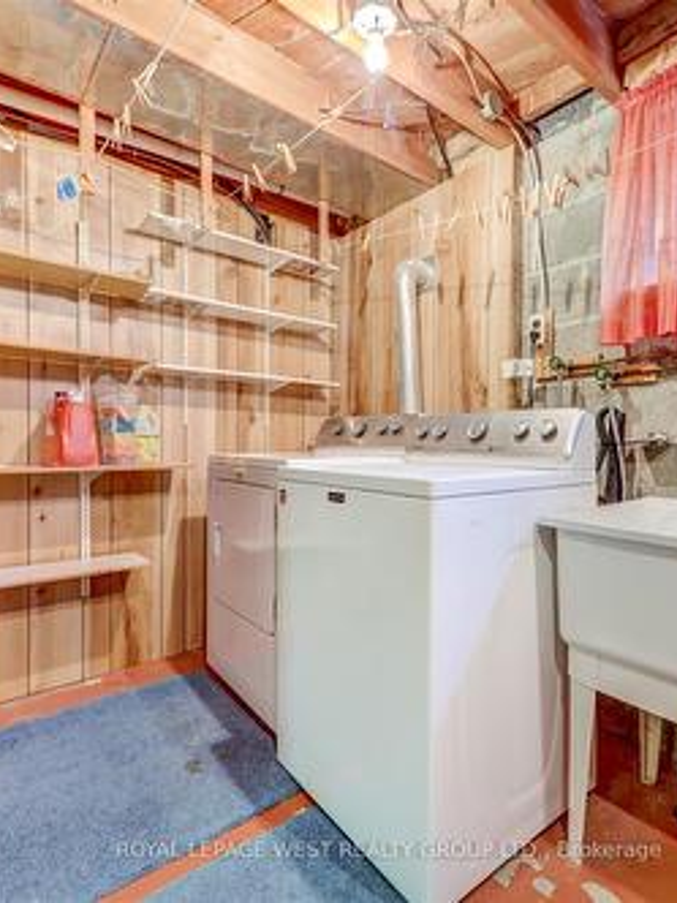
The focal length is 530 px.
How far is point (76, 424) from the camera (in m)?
1.943
